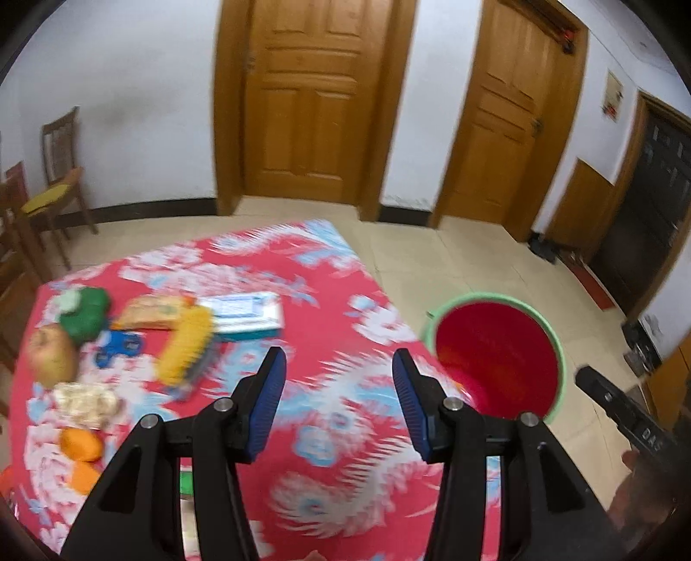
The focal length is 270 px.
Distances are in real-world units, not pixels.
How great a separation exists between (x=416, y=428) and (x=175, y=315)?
0.257 m

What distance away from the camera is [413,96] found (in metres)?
1.085

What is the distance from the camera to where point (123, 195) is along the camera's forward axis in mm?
1239

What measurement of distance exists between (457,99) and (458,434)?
5.222 ft

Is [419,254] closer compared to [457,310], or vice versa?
[457,310]

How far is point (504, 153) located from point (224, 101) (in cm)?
187.2

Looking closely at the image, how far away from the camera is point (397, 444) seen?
0.195 m

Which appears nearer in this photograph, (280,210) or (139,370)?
(139,370)

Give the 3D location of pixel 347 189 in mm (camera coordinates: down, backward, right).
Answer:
(-628, -1667, 37)

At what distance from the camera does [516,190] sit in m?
1.730

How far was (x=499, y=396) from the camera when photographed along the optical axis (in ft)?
1.435

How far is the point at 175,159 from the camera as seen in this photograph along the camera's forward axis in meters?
1.185

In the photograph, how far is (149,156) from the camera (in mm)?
1123

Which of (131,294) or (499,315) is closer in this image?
(131,294)

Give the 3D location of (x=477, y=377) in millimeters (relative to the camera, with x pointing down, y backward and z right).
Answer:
(196, -491, 288)

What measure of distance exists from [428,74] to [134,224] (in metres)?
1.976

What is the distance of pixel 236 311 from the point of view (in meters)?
0.258

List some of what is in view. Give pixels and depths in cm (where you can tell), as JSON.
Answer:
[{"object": "crumpled pale wrapper", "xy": [87, 403]}, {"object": "white-and-teal box", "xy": [246, 312], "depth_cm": 25.9}, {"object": "orange packet", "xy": [150, 311], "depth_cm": 23.6}, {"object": "blue toy", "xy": [119, 345], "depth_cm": 20.9}, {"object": "red dragon-print tablecloth", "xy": [337, 440], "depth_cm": 19.4}, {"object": "apple", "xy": [50, 356]}]
